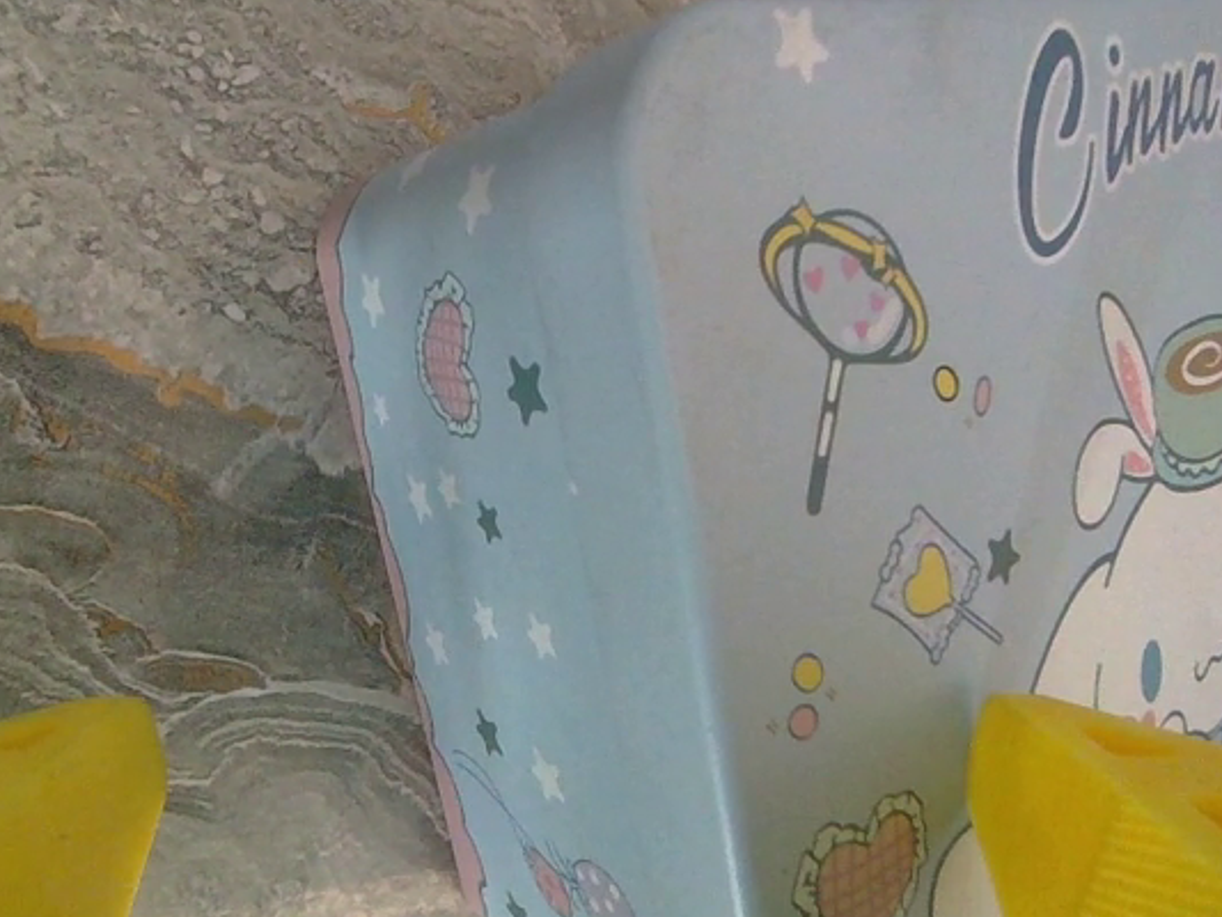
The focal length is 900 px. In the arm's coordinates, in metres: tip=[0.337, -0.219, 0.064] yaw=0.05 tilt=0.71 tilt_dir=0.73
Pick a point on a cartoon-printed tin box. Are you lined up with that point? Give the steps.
Cartoon-printed tin box: pixel (808, 374)
Spot straight below the gripper: (560, 750)
Gap right in the image ≈ 0.008 m
Gap up in the image ≈ 0.038 m
Image right, in the arm's axes = (cos(yaw), sin(yaw)) = (cos(0.05), sin(0.05)) = (0.999, 0.050)
Image up, in the arm's axes = (-sin(yaw), cos(yaw)) = (-0.050, 0.999)
Move = gap right × image right + gap up × image up = 0.008 × (0.999, 0.050) + 0.038 × (-0.050, 0.999) = (0.006, 0.038) m
New position = tip + move = (0.337, -0.219) + (0.006, 0.038) = (0.343, -0.181) m
Length of the move = √(0.006² + 0.038²) = 0.038 m
Lined up (within 0.02 m)? 0.038 ≥ 0.02, so no
